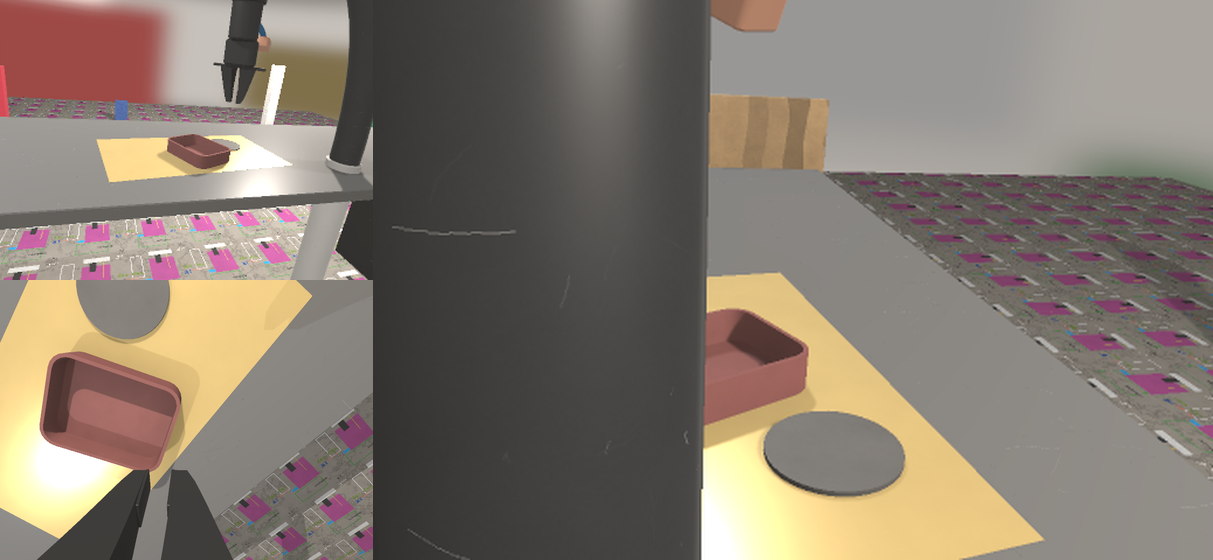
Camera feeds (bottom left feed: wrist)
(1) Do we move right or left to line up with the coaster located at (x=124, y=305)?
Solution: Left
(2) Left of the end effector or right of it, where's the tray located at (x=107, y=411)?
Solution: Left
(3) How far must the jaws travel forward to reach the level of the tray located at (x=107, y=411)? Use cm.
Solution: 15.5 centimetres
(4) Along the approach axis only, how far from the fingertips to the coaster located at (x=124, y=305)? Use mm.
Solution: 160 millimetres
